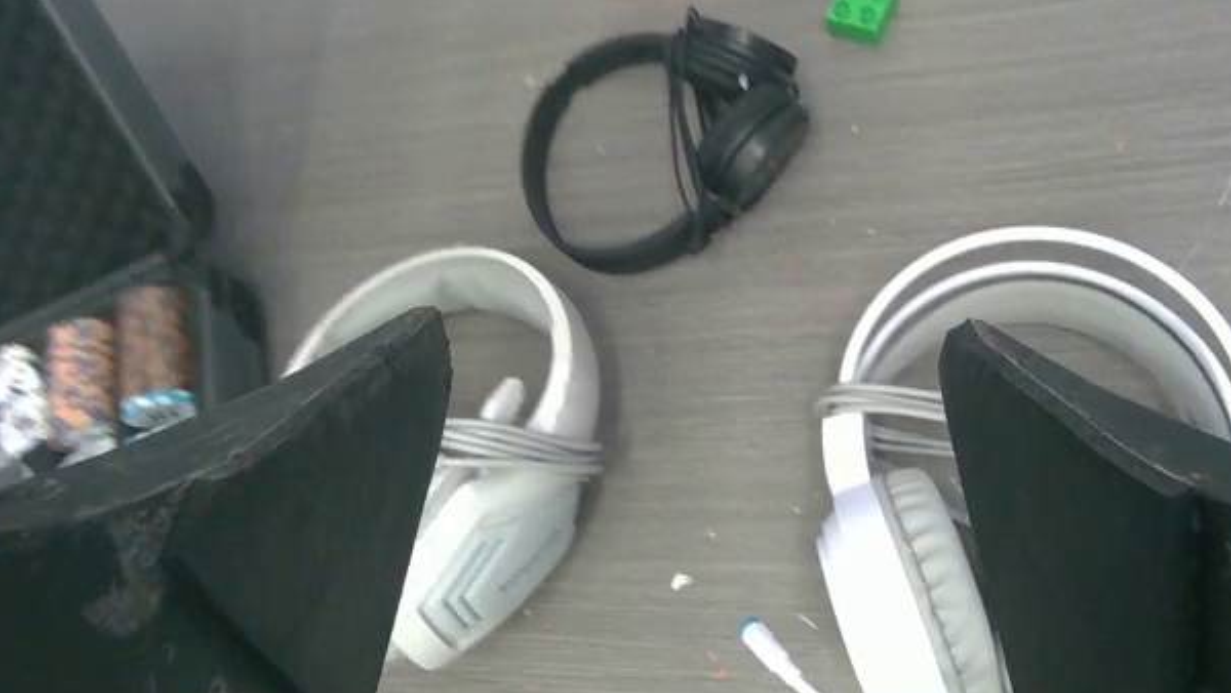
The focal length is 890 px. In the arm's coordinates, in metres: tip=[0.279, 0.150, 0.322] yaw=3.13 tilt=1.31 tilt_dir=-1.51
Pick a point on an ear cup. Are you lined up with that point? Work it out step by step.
Ear cup: pixel (753, 138)
Where the gripper would land if it went straight down: (863, 506)
Offset right in the image ≈ -0.043 m
Offset up in the image ≈ 0.184 m
Image right, in the arm's axes = (cos(yaw), sin(yaw)) = (cos(3.13), sin(3.13)) = (-1.000, 0.012)
Image up, in the arm's axes = (-sin(yaw), cos(yaw)) = (-0.012, -1.000)
Move = offset right * image right + offset up * image up = -0.043 * (-1.000, 0.012) + 0.184 * (-0.012, -1.000) = (0.041, -0.185) m
New position = tip + move = (0.279, 0.150) + (0.041, -0.185) = (0.320, -0.035) m
Distance to move = sqrt(0.041^2 + (-0.185)^2) = 0.189 m
Lined up (within 0.02 m)? 0.189 >= 0.02, so no
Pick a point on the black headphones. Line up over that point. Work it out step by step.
Black headphones: pixel (723, 62)
Where the gripper would land if it went straight down: (863, 506)
Offset right in the image ≈ -0.059 m
Offset up in the image ≈ 0.231 m
Image right, in the arm's axes = (cos(yaw), sin(yaw)) = (cos(3.13), sin(3.13)) = (-1.000, 0.012)
Image up, in the arm's axes = (-sin(yaw), cos(yaw)) = (-0.012, -1.000)
Move = offset right * image right + offset up * image up = -0.059 * (-1.000, 0.012) + 0.231 * (-0.012, -1.000) = (0.056, -0.232) m
New position = tip + move = (0.279, 0.150) + (0.056, -0.232) = (0.335, -0.082) m
Distance to move = sqrt(0.056^2 + (-0.232)^2) = 0.239 m
Lined up already (within 0.02 m)? 0.239 >= 0.02, so no
